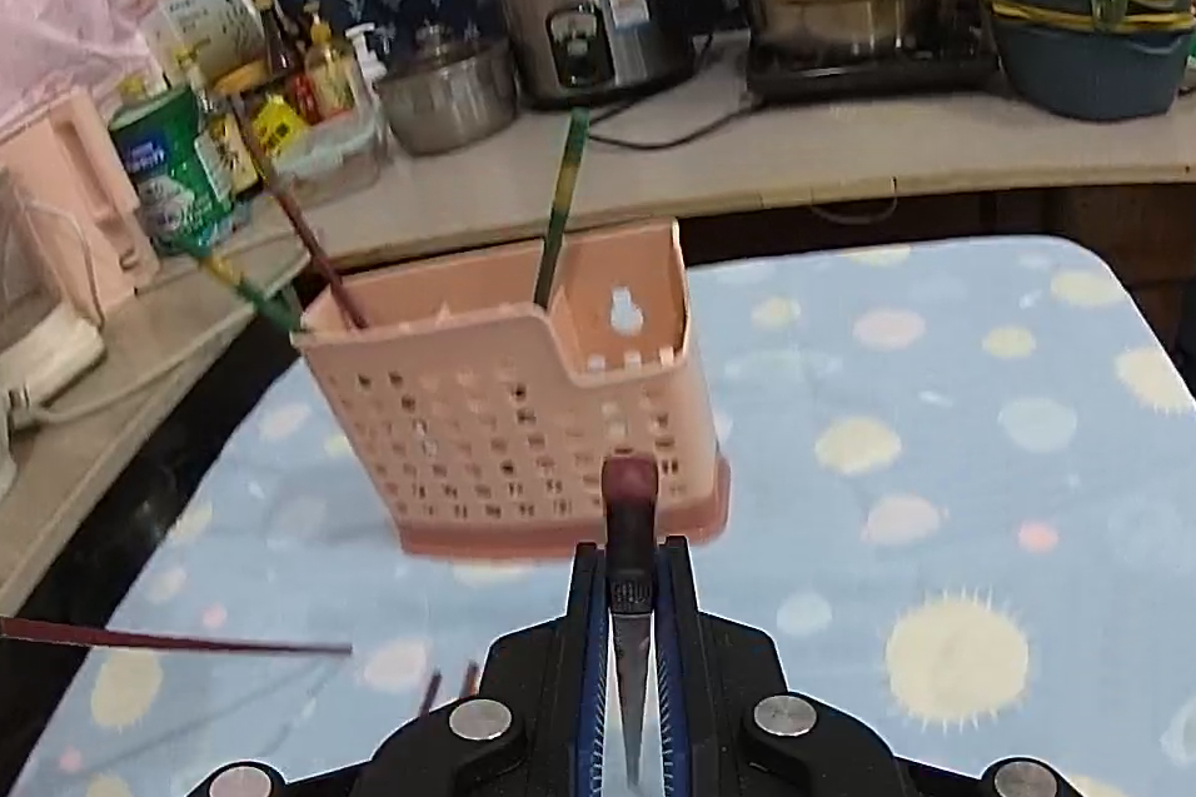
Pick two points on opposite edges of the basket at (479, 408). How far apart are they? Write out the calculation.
Real span ≈ 16.0 cm
Edge pixels: (484, 250), (543, 558)
Span in the image = √((543 − 484)² + (558 − 250)²) = 314 px
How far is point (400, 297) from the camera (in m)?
0.392
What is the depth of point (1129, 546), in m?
0.305
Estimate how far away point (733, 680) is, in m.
0.085
